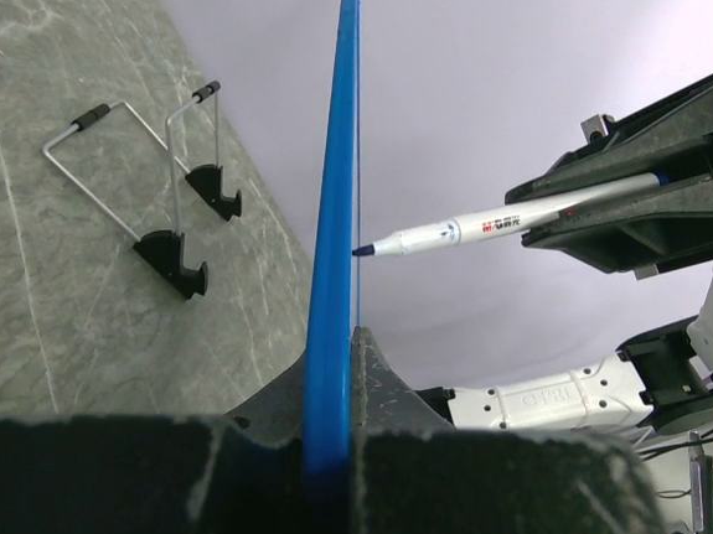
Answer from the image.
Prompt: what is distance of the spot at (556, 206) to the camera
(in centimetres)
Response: 16.8 cm

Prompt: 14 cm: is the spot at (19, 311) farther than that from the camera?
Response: yes

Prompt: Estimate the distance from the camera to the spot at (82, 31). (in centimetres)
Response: 52.1 cm

